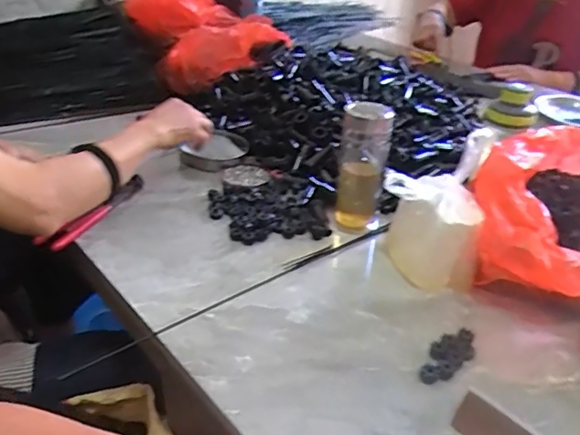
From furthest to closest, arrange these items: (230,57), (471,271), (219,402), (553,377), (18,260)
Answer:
1. (230,57)
2. (18,260)
3. (471,271)
4. (553,377)
5. (219,402)

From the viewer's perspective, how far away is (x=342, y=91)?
3.425ft

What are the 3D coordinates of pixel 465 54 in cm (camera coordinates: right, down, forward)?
(63.7, -59.4, 193.7)

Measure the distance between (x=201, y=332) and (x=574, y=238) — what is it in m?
0.461

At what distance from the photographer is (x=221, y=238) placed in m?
0.736

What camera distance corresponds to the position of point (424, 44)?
1391mm

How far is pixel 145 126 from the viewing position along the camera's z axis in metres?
0.802

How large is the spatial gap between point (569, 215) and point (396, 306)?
0.258 metres

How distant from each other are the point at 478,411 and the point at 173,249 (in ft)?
1.379

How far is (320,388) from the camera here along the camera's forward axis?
1.734 feet

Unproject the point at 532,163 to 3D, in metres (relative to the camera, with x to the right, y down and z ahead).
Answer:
(0.309, -0.069, 0.678)

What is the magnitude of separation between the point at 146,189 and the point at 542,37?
4.153 ft

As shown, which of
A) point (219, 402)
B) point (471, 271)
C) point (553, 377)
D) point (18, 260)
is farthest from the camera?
point (18, 260)

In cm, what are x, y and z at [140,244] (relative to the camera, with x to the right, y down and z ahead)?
(-20.3, 3.7, 72.5)

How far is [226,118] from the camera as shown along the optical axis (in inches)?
39.90

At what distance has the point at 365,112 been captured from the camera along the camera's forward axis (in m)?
0.691

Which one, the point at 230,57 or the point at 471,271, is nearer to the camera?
the point at 471,271

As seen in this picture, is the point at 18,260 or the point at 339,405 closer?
the point at 339,405

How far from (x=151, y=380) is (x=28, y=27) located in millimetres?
931

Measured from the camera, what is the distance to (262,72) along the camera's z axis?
1.130 meters

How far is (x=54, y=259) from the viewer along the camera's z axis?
1.010 meters

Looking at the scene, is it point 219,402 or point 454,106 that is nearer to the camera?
point 219,402

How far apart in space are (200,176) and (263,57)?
44.0 cm
